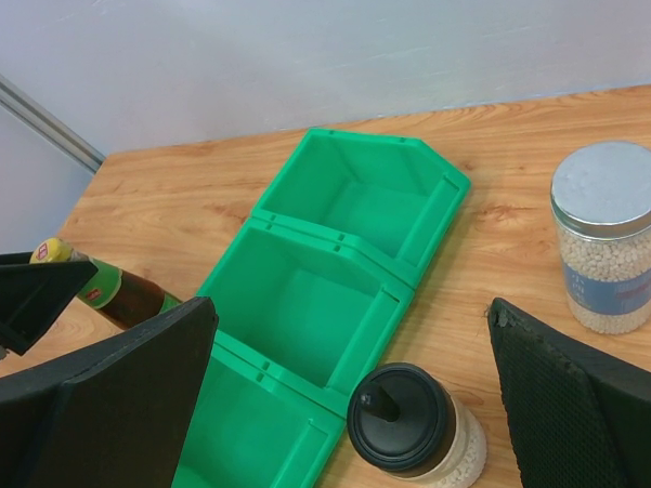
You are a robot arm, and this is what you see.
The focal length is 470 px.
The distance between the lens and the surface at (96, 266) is 0.404 m.
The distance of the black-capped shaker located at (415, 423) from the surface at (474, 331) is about 0.149 m.
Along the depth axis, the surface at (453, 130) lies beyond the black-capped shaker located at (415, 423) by 0.258 m.
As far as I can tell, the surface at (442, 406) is 0.257 m from the camera.
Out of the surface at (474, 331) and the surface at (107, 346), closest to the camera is the surface at (107, 346).
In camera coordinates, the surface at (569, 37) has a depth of 0.414 m.
